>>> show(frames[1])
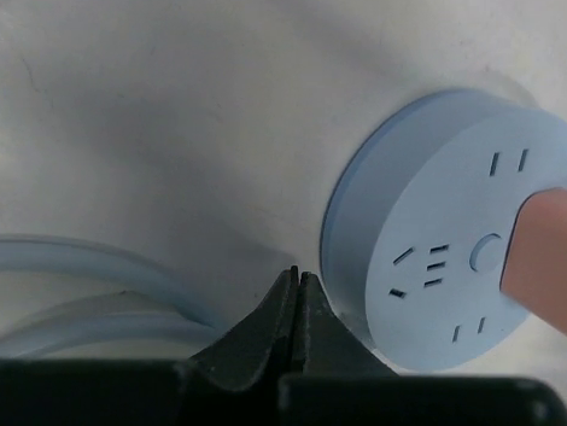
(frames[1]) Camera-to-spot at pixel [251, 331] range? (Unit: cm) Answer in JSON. {"result_cm": 9.6}
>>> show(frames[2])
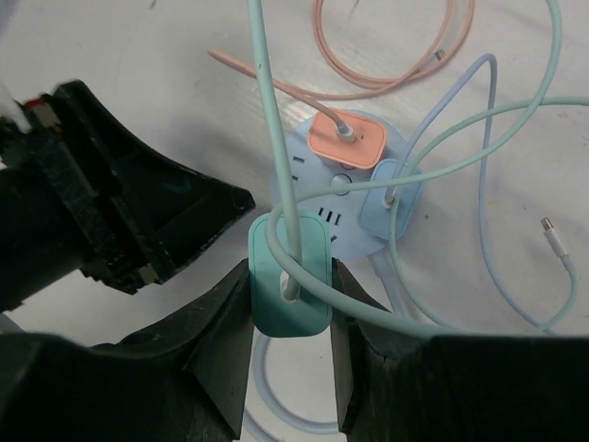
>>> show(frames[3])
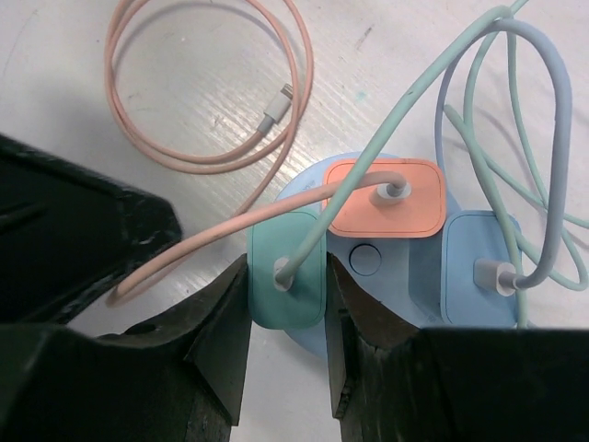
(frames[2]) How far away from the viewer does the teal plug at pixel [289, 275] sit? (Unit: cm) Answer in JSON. {"result_cm": 12.0}
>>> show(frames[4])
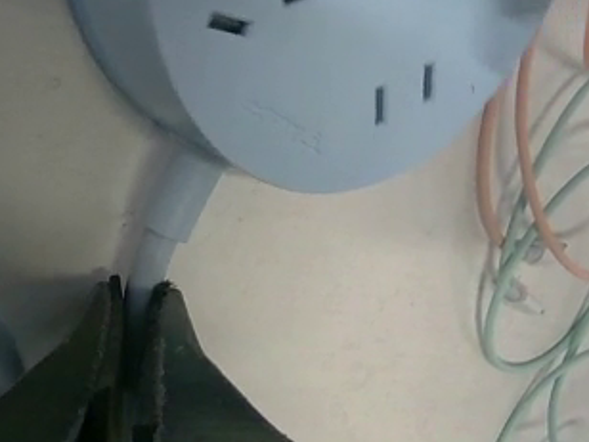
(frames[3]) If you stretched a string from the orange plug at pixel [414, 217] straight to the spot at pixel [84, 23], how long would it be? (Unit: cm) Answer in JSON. {"result_cm": 20.7}
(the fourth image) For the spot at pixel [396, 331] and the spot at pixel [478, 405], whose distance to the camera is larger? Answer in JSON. {"result": "spot at pixel [478, 405]"}
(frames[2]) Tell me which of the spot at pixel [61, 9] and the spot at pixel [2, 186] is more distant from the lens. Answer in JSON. {"result": "spot at pixel [61, 9]"}
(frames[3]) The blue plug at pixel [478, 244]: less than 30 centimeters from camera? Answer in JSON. {"result": true}
